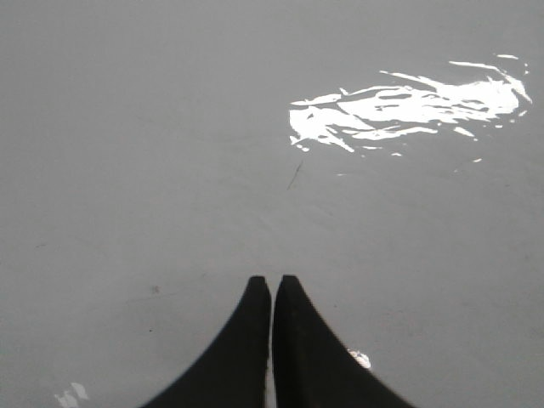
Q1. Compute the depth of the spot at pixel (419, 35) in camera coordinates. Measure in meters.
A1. 0.230 m

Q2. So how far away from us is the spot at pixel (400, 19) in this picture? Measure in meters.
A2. 0.234 m

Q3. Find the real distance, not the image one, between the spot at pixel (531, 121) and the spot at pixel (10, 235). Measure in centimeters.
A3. 25.8 cm

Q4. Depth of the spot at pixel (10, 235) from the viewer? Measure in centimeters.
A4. 19.8 cm

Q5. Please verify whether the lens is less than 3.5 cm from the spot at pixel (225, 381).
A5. No

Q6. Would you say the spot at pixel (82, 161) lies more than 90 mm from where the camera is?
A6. Yes

